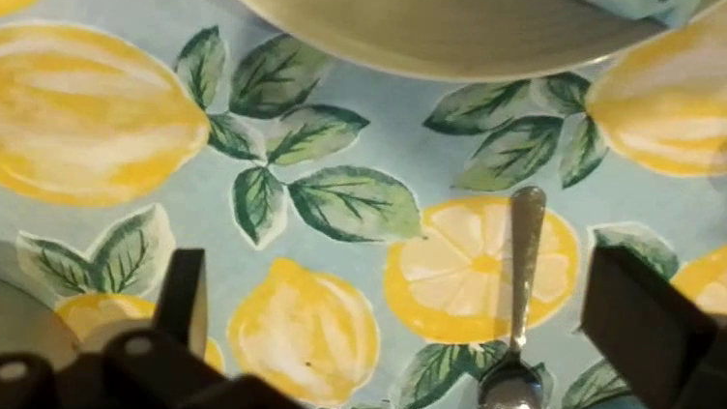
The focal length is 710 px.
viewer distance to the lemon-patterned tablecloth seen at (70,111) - 23.1 cm
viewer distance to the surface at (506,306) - 30.4 cm
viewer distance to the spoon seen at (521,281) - 29.7 cm
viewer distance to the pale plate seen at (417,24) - 21.0 cm
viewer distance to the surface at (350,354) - 30.8 cm
